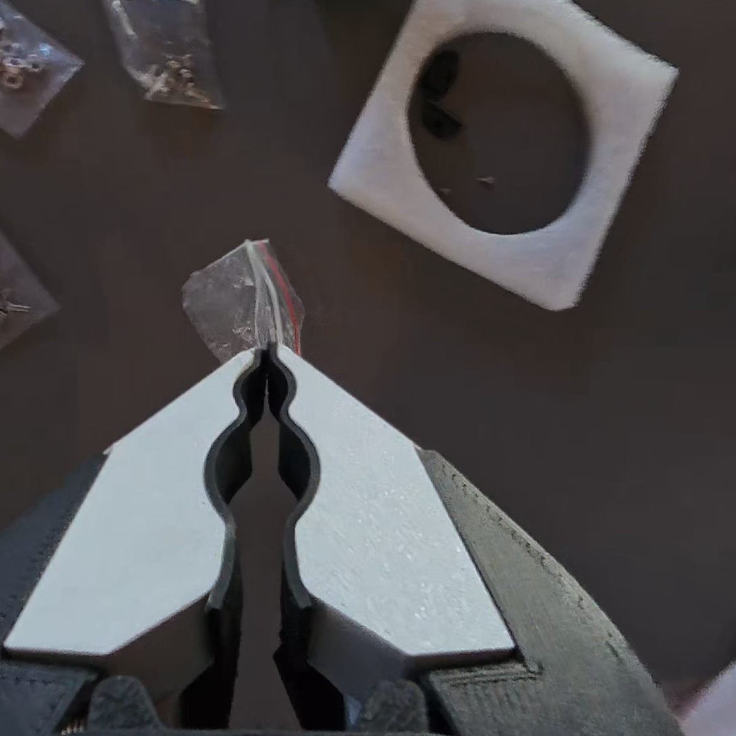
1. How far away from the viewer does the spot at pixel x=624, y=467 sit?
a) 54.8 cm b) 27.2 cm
b
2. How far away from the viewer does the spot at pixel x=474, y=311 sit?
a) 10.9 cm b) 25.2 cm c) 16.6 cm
b
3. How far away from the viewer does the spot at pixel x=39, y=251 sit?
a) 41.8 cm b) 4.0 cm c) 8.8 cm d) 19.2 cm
d
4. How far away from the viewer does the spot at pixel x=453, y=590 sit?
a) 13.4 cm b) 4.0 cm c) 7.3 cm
c
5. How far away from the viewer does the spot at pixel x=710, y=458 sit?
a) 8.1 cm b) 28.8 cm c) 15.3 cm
b
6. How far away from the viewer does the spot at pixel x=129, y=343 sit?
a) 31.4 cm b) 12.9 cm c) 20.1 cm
c
